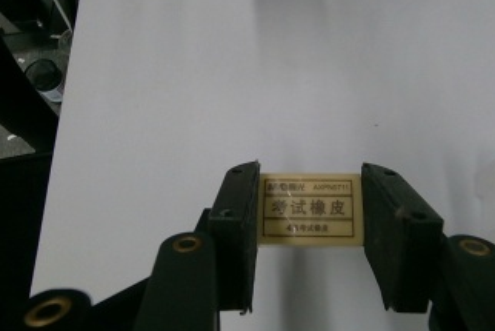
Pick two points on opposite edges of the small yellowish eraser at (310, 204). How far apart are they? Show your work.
Real size ~ 1.8 cm
Edges: (310, 174), (310, 245)
Size in pixels = 245 - 174 = 71 px
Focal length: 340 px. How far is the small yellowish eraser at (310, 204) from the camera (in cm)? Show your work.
Distance = focal length * real size / size in pixels = 340 * 1.8 / 71 = 8.6 cm
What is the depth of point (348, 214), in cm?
8.6
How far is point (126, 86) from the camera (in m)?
0.18
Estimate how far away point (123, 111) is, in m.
0.17
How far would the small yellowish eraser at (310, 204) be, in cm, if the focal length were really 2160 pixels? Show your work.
Distance = focal length * real size / size in pixels = 2160 * 1.8 / 71 = 54.8 cm
